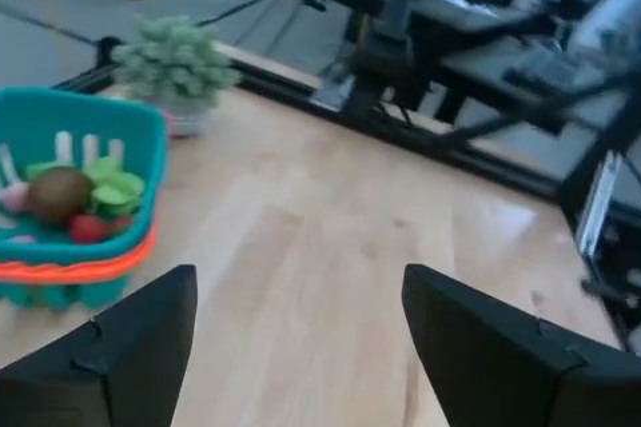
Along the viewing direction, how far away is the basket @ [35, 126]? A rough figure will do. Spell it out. forty-three centimetres
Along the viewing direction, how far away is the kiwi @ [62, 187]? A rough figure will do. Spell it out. thirty-nine centimetres
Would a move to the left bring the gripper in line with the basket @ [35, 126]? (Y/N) Y
